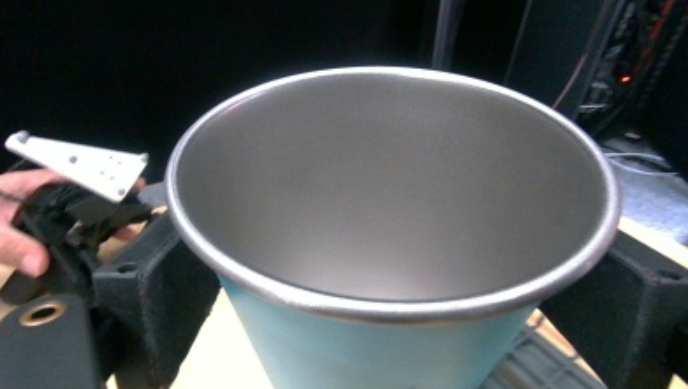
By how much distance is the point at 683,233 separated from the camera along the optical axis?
1.359m

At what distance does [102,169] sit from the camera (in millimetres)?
266

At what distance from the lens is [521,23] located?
1073 mm

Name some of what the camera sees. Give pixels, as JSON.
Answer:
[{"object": "pale blue cup", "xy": [373, 254]}]

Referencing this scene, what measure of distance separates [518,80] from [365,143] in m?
1.443

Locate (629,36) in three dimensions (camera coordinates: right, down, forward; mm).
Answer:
(1196, -665, 1645)

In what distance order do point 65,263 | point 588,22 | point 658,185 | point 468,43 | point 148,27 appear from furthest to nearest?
1. point 658,185
2. point 468,43
3. point 588,22
4. point 148,27
5. point 65,263

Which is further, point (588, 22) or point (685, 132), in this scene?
point (685, 132)

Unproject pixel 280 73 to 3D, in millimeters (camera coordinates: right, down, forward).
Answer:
(-200, -381, 1201)

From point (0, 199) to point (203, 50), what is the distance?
0.887 meters

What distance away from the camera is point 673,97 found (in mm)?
1631

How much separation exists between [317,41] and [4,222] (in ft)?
3.635

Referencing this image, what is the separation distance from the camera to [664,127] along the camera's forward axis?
1.643 meters

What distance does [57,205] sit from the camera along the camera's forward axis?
0.262 metres

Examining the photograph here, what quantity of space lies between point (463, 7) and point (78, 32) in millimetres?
1175

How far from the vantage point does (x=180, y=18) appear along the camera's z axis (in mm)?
974

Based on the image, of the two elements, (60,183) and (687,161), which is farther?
(687,161)

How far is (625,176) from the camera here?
5.411ft
